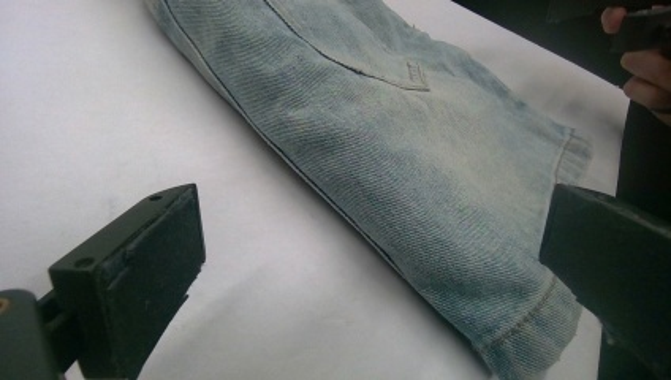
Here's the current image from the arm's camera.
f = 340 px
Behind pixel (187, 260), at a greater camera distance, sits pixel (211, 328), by 3.3 cm.
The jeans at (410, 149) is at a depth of 14.6 cm.
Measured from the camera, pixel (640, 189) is 27.1 cm away.
